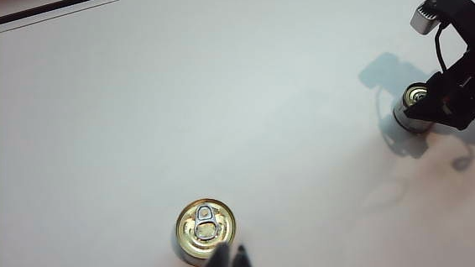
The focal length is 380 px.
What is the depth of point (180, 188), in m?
0.403
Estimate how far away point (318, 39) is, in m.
0.565
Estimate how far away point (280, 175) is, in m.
0.429
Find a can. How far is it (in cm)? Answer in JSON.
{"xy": [206, 222], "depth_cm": 31.5}
